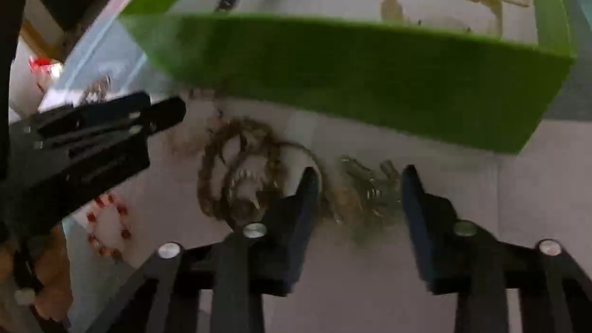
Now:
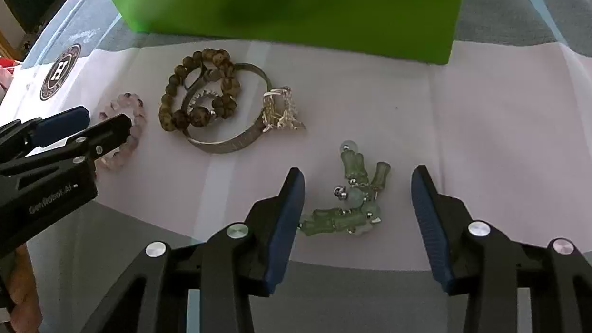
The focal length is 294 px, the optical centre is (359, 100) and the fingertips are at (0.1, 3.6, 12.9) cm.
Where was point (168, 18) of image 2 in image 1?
[198, 70]
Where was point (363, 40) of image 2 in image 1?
[428, 126]
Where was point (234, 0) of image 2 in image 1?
[276, 71]
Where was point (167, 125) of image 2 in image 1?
[208, 213]
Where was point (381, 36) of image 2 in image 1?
[450, 126]
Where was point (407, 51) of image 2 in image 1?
[476, 140]
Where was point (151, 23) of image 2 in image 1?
[180, 71]
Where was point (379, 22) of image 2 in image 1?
[451, 114]
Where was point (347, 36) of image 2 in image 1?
[409, 121]
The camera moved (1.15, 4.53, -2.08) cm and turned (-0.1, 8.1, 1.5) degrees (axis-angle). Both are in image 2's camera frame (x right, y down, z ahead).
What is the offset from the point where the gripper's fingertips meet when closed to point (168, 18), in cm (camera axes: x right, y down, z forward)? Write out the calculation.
Same point in image 1: (198, 70)
Lens distortion: too large to triangulate
Estimated depth: about 18.2 cm
Right of the camera: about -14.5 cm
Down from the camera: about -6.2 cm
Offset = (right, down, depth) - fingertips = (-14.5, -6.2, 18.2) - (0.1, 3.6, 12.9) = (-14.6, -9.8, 5.3) cm
Is that point where the fingertips would close? no
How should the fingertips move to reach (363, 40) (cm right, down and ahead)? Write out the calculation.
Same point in image 1: (428, 126)
Lens distortion: small
Without the rotation = (428, 126) rotated by (0.1, -8.1, -1.5) degrees = (386, 124)
Parallax in y = 124 - 40 = 84 px
Pixels from centre = 124 - 100 = 24 px
Depth = (focal length * move down - pixels from centre * move ahead) / parallax = (294 * 4.53 - 24 * (-2.08)) / 84 = (1331.82 - (-49.92)) / 84 = 1381.74 / 84 = 16.4 cm
Right of the camera = (x - centre x) * depth / focal length = (363 - 359) * 16.4 / 294 = 0.2 cm
Down from the camera = (y - centre y) * depth / focal length = (40 - 100) * 16.4 / 294 = -3.3 cm
Offset = (right, down, depth) - fingertips = (0.2, -3.3, 16.4) - (0.1, 3.6, 12.9) = (0.1, -6.9, 3.5) cm
Is that point where the fingertips would close? no
